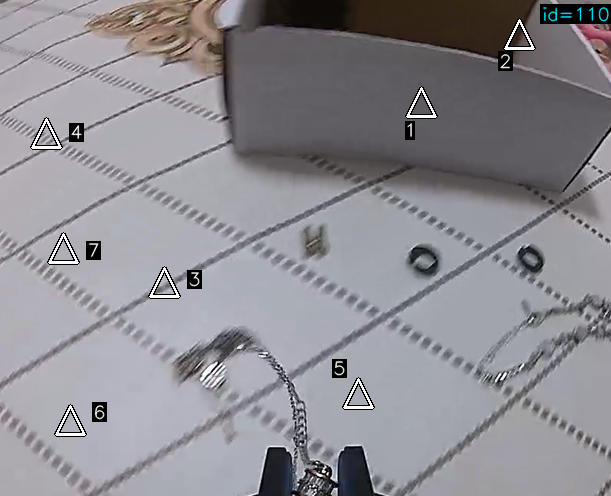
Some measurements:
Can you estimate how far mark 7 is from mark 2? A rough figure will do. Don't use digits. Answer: Thirty centimetres
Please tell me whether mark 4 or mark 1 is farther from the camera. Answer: Mark 4
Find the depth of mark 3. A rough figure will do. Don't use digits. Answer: Eighteen centimetres
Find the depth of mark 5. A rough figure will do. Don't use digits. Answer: Sixteen centimetres
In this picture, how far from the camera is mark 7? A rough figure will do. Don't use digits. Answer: Nineteen centimetres
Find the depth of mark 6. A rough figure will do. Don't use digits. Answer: Fifteen centimetres
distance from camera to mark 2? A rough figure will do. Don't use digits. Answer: Twenty-seven centimetres
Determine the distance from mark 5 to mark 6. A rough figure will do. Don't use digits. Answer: Eleven centimetres
